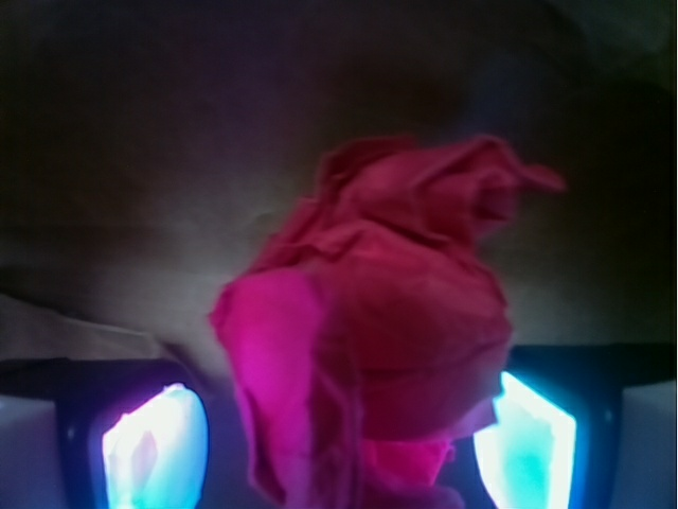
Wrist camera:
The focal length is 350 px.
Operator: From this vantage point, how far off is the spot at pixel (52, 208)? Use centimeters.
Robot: The camera is 7.3 cm from the spot at pixel (52, 208).
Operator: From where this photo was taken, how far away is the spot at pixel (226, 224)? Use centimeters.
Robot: The depth is 7.5 cm.
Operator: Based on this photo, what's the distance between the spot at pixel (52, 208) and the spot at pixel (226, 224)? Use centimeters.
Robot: My estimate is 3.9 cm.
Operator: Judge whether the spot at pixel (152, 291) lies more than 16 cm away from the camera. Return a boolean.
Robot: false
